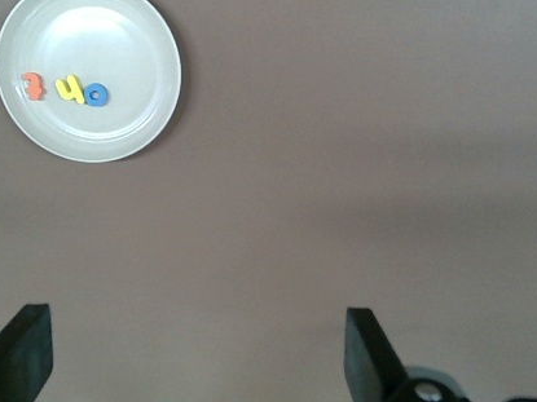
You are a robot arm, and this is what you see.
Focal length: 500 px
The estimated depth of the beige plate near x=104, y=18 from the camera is 0.540 meters.
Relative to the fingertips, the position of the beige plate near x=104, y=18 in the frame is higher.
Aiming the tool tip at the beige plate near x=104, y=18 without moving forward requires 0.128 meters to the left and 0.142 meters up.
